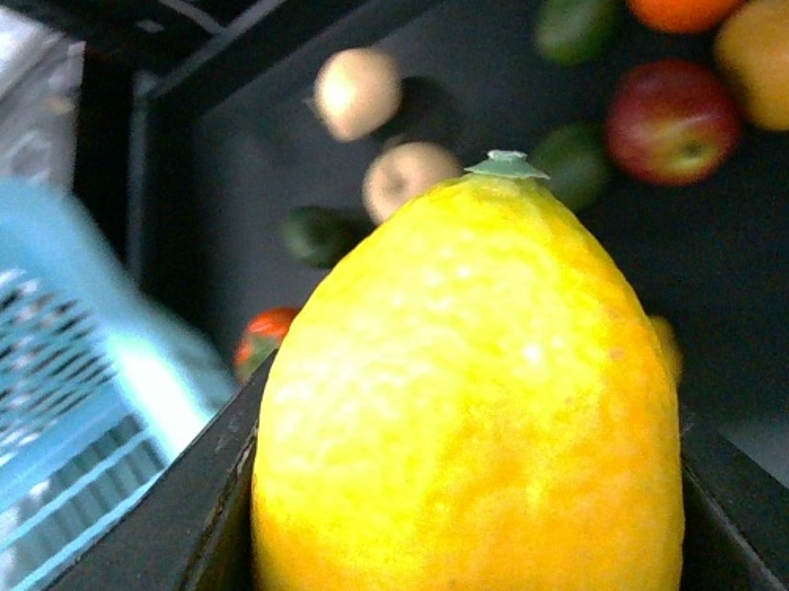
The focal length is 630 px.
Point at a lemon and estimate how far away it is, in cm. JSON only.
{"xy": [470, 398], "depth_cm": 6.2}
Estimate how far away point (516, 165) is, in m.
0.081
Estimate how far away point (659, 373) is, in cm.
6.8
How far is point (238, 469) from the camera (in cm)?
6.9
